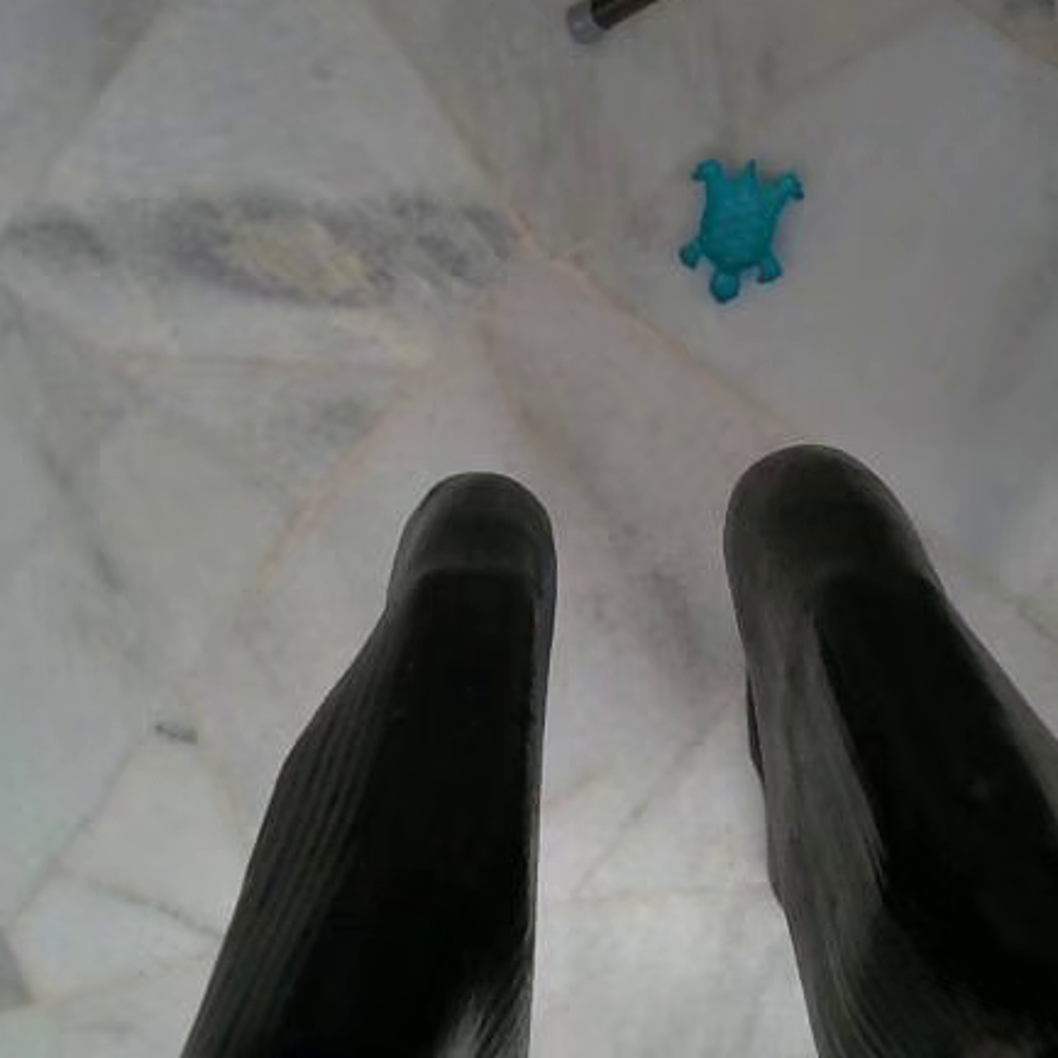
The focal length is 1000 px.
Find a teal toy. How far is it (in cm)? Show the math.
Location: (746, 208)
Edge pixels: (716, 298), (754, 162)
Span in pixels = sqrt((754 - 716)**2 + (298 - 162)**2) = 141 px
Actual span ~ 9.3 cm
Distance from the camera = focal length * actual span / span in pixels = 1000 * 9.3 / 141 = 66.0 cm
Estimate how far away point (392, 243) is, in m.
0.704
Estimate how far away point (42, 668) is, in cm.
73.6
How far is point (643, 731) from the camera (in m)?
0.669
